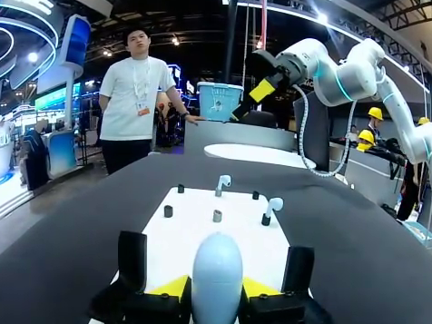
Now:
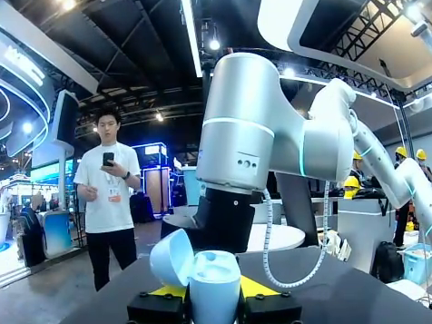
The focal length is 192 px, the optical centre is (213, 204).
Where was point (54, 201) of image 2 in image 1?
[59, 123]
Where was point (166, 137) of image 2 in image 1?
[181, 61]
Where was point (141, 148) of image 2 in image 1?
hidden
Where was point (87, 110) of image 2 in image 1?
[97, 35]
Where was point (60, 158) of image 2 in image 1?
[68, 80]
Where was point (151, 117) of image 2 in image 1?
[166, 41]
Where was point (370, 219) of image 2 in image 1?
[378, 178]
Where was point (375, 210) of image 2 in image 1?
[384, 170]
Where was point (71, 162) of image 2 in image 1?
[78, 85]
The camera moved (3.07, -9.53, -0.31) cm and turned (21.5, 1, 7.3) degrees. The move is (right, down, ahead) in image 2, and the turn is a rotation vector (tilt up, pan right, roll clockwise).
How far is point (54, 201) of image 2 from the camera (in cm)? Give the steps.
In image 1: (59, 123)
Lens distortion: too large to triangulate
Depth by eye: about 237.3 cm
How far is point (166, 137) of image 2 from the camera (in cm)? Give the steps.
In image 1: (181, 61)
Lens distortion: too large to triangulate
Depth by eye: about 610.6 cm
